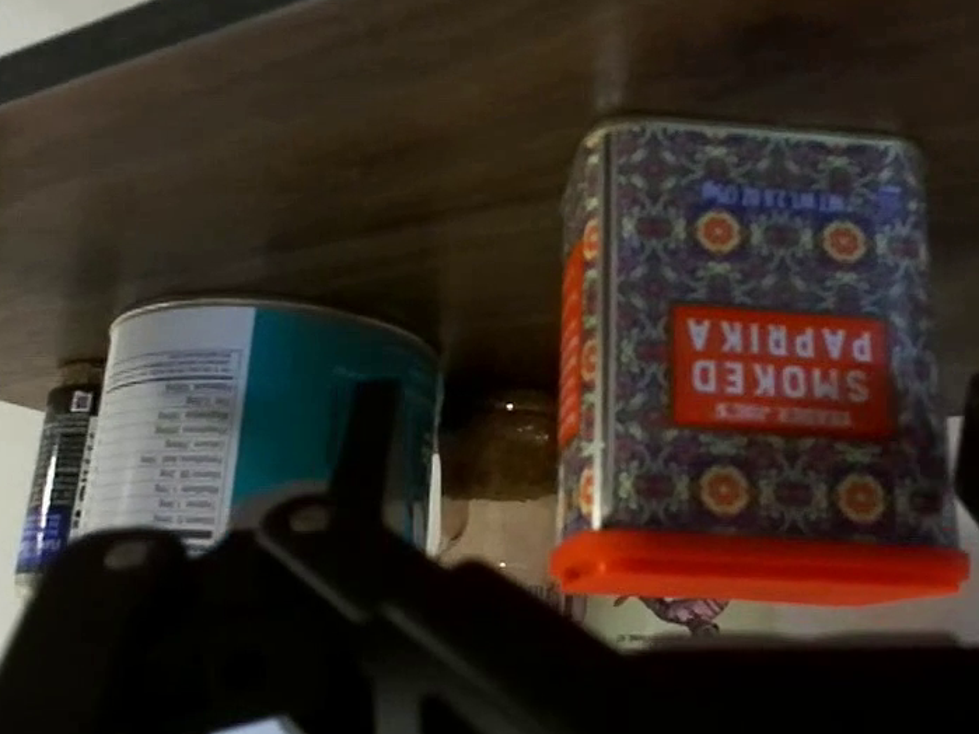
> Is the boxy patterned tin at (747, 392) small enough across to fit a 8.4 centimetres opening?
yep
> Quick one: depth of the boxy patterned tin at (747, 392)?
About 161 millimetres.
